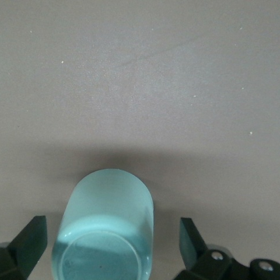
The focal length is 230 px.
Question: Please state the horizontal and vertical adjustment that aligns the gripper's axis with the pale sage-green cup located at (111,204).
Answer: I'd say 0.1 cm to the left and 2.3 cm up.

